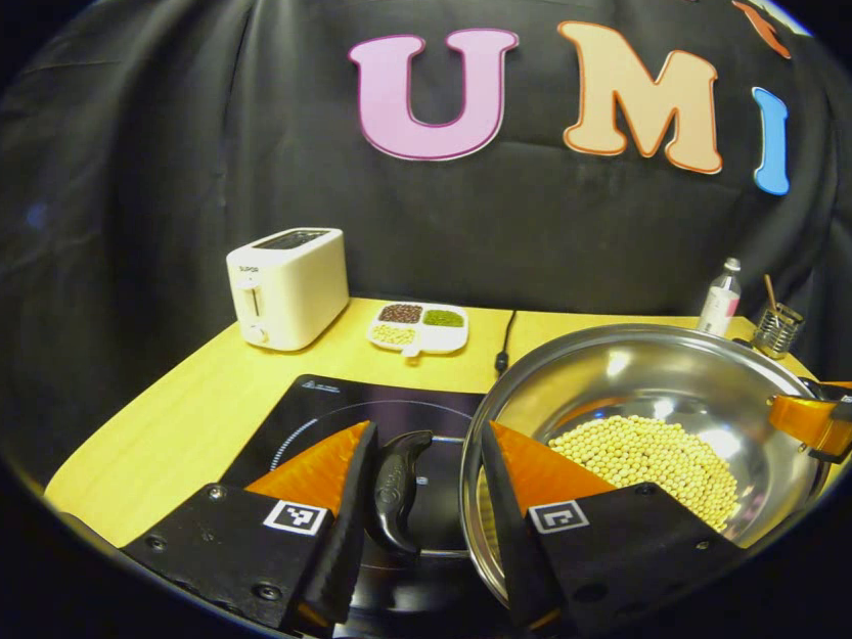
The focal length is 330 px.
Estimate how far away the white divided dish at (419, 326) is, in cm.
50.7
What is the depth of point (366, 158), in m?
0.539
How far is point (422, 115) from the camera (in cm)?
49.1
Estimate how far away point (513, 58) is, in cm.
40.6
